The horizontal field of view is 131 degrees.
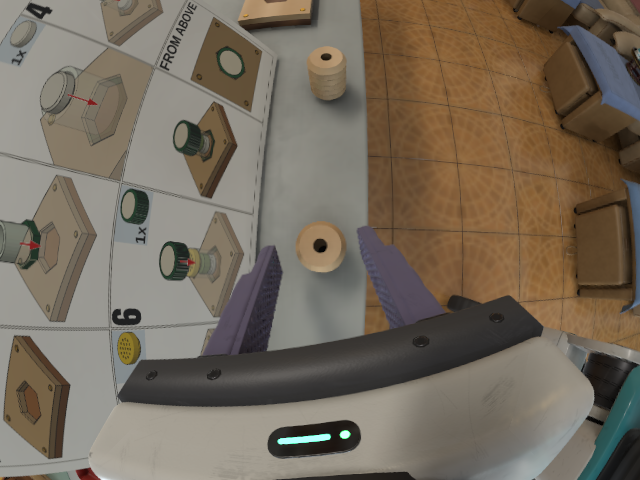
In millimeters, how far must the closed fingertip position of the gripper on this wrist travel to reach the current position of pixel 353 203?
84

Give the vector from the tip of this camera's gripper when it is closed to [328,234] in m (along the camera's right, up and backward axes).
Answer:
(0.007, 0.012, -0.005)

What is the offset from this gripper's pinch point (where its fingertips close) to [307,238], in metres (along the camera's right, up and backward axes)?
(-0.009, 0.009, -0.005)

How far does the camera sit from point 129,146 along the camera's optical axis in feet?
0.526

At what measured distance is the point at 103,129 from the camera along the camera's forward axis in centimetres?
14.2

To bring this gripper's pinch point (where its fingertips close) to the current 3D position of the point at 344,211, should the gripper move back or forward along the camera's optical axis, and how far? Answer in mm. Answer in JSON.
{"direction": "forward", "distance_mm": 63}

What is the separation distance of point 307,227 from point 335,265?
37mm

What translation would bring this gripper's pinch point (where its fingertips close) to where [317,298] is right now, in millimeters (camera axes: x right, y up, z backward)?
(-1, -48, -55)

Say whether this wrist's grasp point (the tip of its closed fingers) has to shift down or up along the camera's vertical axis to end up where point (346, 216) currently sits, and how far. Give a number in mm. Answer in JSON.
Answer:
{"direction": "up", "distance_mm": 31}

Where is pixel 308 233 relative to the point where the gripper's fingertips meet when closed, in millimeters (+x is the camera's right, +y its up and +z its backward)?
(-8, 13, -6)

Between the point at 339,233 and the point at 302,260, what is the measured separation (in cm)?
3.5

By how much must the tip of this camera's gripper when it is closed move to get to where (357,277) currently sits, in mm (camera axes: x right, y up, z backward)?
(37, -27, -54)

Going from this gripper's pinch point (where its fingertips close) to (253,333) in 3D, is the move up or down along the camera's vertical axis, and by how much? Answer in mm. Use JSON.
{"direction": "down", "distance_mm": 33}

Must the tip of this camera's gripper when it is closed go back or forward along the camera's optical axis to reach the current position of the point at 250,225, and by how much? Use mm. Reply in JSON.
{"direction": "forward", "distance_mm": 54}

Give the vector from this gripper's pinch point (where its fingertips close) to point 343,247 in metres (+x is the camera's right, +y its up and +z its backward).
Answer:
(0.019, 0.002, -0.006)

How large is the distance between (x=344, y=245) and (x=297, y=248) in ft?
0.120

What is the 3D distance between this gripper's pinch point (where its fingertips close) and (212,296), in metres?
0.099

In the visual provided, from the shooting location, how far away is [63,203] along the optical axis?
12.2cm

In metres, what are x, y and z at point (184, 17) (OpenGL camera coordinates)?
(-0.128, 0.209, -0.182)

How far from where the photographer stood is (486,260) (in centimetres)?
102.1
